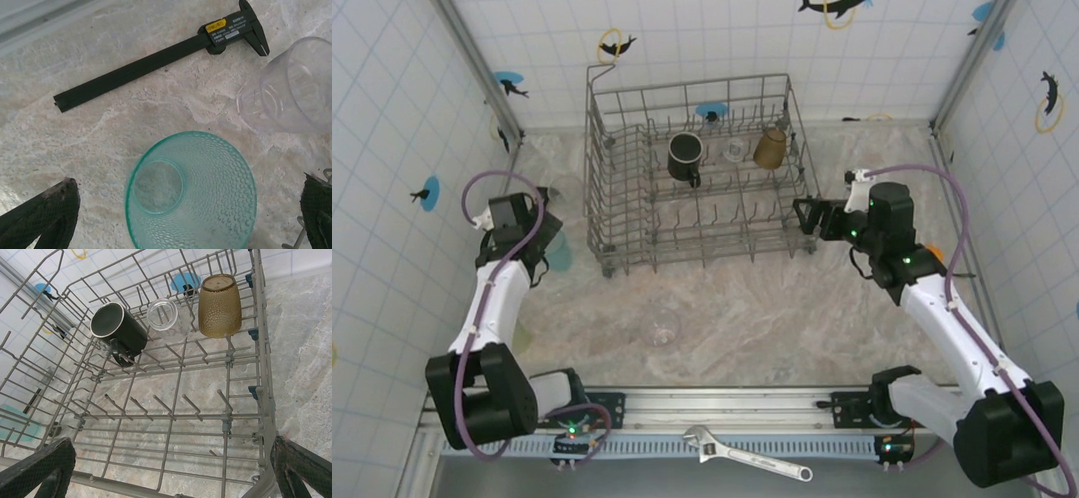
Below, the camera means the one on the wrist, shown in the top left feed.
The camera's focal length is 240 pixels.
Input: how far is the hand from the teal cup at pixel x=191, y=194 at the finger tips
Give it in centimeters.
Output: 12.6 cm.
